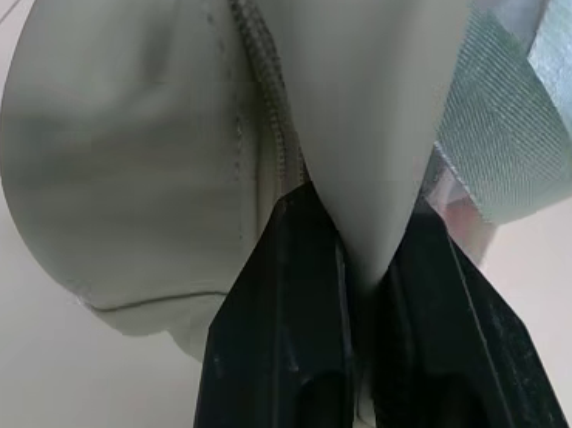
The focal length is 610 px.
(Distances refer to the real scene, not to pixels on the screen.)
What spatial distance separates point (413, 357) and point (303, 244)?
0.056ft

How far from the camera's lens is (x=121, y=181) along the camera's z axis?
3.69 inches

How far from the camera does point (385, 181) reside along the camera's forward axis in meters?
0.069

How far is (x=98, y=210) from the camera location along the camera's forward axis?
0.323ft

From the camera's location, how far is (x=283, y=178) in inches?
3.69

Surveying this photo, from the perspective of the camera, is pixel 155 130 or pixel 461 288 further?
pixel 155 130

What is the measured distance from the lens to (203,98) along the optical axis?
3.33 inches

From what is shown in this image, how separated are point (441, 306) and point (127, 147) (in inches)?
1.93

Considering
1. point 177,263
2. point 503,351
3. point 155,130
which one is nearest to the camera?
point 503,351

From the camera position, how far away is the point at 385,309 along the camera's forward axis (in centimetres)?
6.7

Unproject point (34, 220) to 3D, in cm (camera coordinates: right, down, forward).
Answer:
(-4.0, 0.1, 9.9)

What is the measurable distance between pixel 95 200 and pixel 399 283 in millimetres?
53

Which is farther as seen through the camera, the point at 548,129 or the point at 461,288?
the point at 548,129

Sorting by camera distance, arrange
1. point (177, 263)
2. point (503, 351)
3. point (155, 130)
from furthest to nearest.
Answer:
point (177, 263) → point (155, 130) → point (503, 351)

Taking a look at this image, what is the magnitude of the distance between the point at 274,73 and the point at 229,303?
0.031 metres

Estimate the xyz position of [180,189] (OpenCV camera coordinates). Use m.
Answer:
(-0.017, -0.004, 0.099)

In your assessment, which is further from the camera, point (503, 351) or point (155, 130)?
point (155, 130)

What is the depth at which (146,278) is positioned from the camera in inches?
4.63

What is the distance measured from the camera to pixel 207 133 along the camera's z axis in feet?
0.295

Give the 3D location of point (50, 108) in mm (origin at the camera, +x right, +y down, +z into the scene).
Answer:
(-33, -15, 86)

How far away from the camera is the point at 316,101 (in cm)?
7.0

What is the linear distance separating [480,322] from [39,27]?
71 mm
